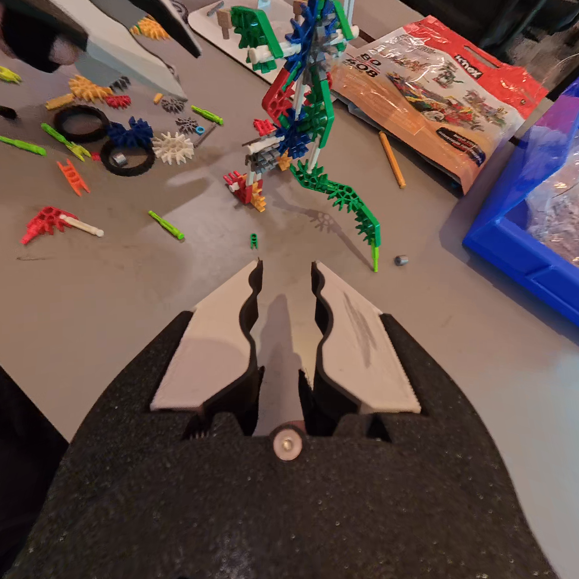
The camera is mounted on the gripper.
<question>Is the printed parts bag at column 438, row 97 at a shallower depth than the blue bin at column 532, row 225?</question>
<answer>No</answer>
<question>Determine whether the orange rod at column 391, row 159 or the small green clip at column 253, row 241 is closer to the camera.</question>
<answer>That's the small green clip.</answer>
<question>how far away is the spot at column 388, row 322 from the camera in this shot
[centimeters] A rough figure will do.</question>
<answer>Somewhere near 9 cm.</answer>
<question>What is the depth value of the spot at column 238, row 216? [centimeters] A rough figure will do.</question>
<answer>About 23 cm from the camera.</answer>
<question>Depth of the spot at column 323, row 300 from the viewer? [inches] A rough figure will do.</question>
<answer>The spot at column 323, row 300 sits about 4 in away.</answer>
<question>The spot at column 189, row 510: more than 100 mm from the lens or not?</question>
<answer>No</answer>
